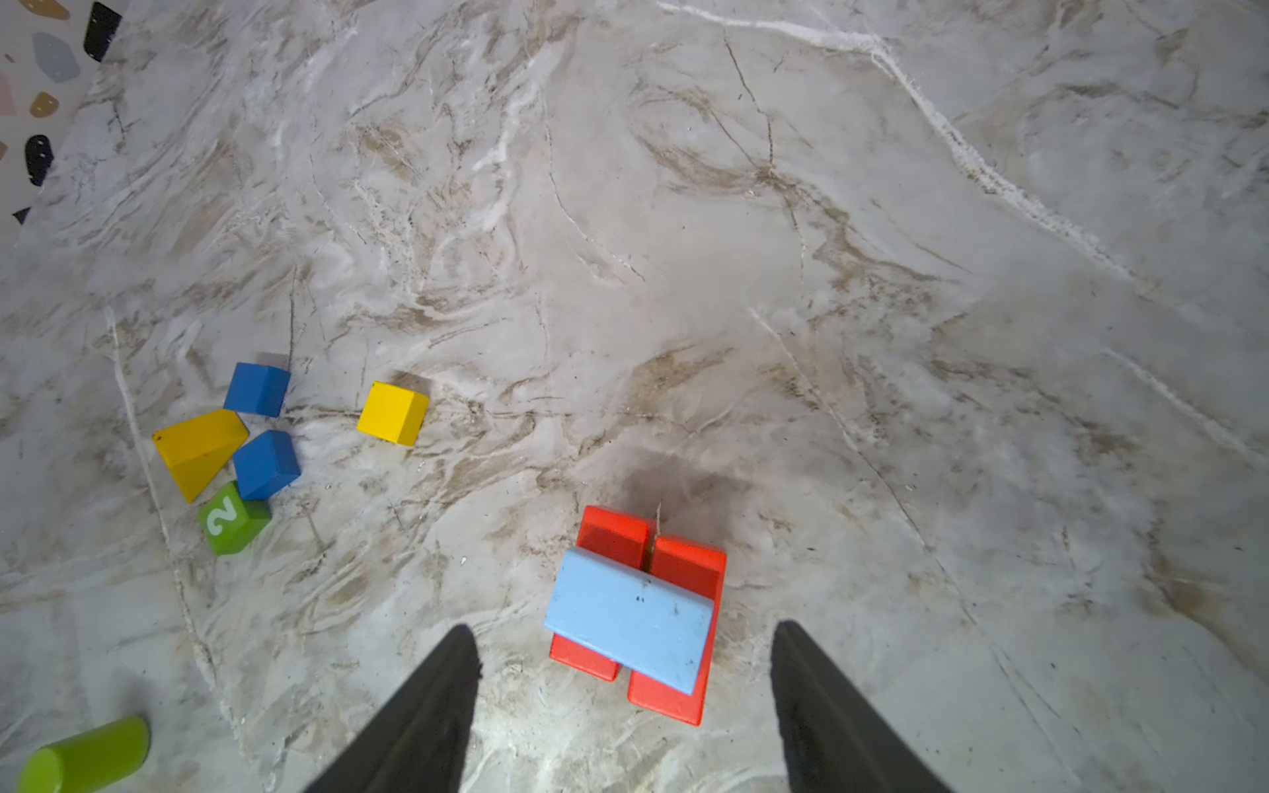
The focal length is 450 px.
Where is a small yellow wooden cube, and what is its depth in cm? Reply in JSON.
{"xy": [394, 411], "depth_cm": 26.1}
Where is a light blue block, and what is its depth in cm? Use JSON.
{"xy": [623, 612], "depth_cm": 16.6}
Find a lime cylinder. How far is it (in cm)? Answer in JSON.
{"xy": [121, 739], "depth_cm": 25.3}
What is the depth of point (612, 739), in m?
0.21
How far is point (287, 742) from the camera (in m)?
0.25
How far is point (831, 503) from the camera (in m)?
0.22
